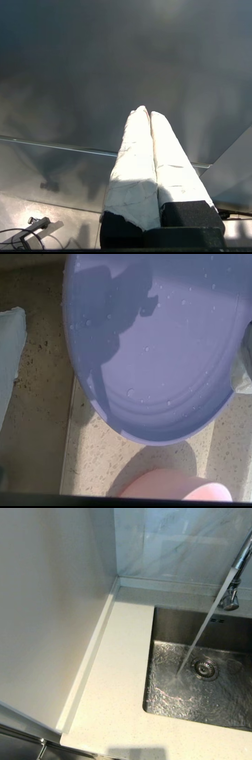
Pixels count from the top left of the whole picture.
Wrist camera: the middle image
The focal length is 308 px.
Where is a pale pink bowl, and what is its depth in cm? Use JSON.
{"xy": [176, 489], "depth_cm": 21.7}
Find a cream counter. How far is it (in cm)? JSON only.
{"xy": [94, 460], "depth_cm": 21.3}
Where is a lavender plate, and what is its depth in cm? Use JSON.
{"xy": [167, 312], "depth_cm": 21.6}
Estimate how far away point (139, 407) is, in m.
0.211
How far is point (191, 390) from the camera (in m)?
0.242
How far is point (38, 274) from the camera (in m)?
0.246
